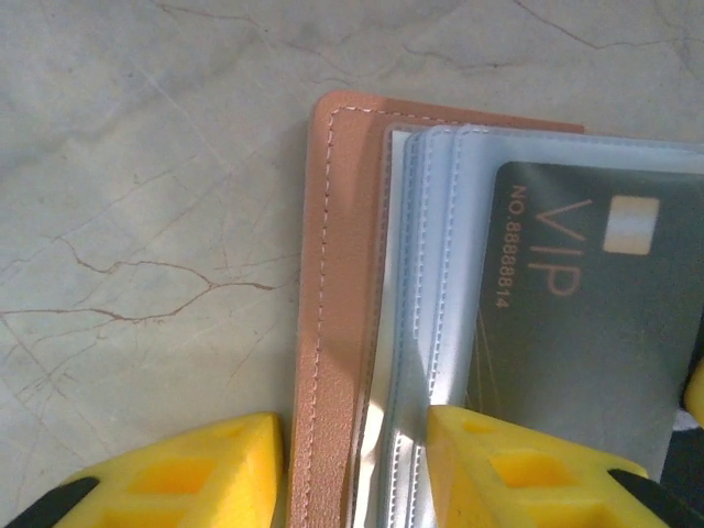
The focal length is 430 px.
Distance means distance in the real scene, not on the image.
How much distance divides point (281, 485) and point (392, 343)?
4.1cm

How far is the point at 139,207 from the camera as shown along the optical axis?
0.08 metres

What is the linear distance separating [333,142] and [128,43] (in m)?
0.04

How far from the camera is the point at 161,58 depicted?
76mm

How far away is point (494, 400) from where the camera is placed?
0.284 feet

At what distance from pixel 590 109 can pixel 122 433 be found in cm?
12.1

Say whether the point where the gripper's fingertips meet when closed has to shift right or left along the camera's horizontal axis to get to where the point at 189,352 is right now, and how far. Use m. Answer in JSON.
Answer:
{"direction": "left", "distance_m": 0.032}

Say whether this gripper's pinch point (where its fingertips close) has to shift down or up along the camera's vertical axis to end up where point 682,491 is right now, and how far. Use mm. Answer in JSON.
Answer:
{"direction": "down", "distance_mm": 18}

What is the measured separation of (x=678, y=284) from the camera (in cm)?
8.3

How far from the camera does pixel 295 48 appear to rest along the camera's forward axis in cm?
8.1

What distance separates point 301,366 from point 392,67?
62 mm

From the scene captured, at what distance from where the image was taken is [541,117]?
9.4 centimetres

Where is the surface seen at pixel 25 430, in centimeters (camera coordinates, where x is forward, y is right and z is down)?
(8.1, -6.0, 3.1)

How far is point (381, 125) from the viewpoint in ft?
0.26

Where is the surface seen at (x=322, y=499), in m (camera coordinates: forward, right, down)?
(0.088, -0.005, 0.048)

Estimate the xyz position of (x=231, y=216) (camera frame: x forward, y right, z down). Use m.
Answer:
(0.083, -0.022, -0.009)

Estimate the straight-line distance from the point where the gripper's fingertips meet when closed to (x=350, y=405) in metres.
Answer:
0.01

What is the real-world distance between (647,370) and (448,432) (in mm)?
45

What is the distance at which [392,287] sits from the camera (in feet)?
0.27

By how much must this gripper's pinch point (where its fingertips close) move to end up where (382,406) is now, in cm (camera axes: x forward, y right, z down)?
(-0.7, 0.6, -0.7)

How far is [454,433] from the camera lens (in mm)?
75
